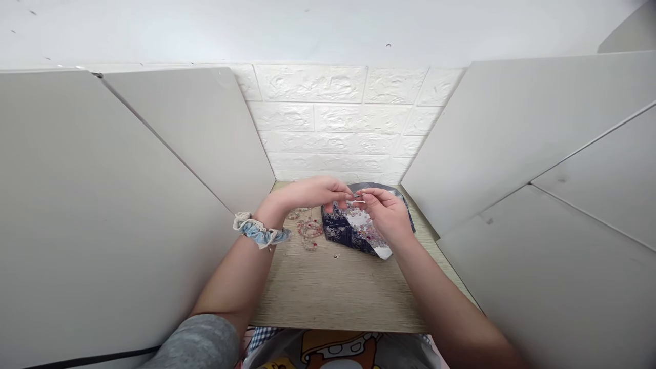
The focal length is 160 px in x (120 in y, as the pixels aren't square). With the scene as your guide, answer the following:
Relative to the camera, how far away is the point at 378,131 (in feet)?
1.221

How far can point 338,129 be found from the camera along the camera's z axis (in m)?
0.371

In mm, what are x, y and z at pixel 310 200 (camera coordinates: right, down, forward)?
(-19, 25, 206)

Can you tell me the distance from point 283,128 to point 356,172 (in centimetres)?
24.9

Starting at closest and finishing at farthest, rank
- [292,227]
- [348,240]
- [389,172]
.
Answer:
[348,240]
[292,227]
[389,172]

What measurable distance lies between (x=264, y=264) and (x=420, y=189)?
1.260 feet

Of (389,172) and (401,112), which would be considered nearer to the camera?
(401,112)

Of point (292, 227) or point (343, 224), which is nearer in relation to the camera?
point (343, 224)

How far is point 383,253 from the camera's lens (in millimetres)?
298

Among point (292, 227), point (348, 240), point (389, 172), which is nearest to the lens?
point (348, 240)

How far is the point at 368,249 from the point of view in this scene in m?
0.308

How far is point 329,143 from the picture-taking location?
40.1 cm

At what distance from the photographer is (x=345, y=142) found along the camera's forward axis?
0.400 metres

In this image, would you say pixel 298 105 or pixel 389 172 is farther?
pixel 389 172

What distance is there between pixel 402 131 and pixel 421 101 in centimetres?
7.9

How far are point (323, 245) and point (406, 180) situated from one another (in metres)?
0.323

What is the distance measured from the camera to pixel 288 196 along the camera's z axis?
0.646 ft

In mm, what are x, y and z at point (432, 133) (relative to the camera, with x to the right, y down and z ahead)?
(227, -147, 348)

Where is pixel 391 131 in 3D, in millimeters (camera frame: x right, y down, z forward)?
(148, -162, 371)

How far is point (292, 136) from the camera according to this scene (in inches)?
15.35

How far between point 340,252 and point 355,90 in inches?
16.24

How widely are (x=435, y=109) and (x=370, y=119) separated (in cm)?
12.6

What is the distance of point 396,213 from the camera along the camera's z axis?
0.764 feet
